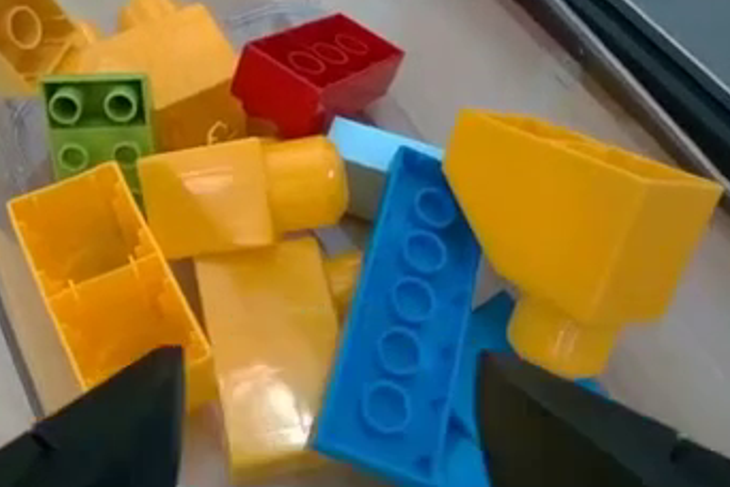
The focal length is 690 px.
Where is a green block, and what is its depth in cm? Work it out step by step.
Pixel: (88, 146)
Opposite edges: (52, 152), (134, 161)
Apparent span = √((134 − 52)² + (161 − 152)²) = 82 px
Physical span ≈ 2.5 cm
Depth = focal length × physical span ÷ apparent span = 690 × 2.5 ÷ 82 = 21.0 cm
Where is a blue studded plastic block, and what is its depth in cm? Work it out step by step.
Pixel: (387, 400)
Opposite edges: (354, 300), (464, 332)
Apparent span = √((464 − 354)² + (332 − 300)²) = 115 px
Physical span ≈ 3.2 cm
Depth = focal length × physical span ÷ apparent span = 690 × 3.2 ÷ 115 = 19.2 cm
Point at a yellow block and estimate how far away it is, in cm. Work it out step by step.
Pixel: (263, 285)
Opposite edges: (258, 249), (296, 470)
Apparent span = √((296 − 258)² + (470 − 249)²) = 224 px
Physical span ≈ 6.4 cm
Depth = focal length × physical span ÷ apparent span = 690 × 6.4 ÷ 224 = 19.7 cm
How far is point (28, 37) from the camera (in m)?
0.227
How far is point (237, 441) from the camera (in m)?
0.185
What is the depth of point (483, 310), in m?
0.199
